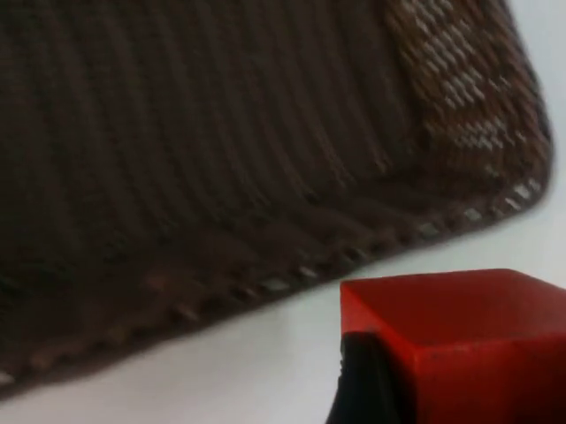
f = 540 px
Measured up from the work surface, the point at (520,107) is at 6.0 centimeters.
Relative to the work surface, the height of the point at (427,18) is 3.5 centimeters.
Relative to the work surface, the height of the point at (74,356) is 6.1 centimeters.
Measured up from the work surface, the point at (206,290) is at 6.2 centimeters.
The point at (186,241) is 2.2 centimeters above the work surface.
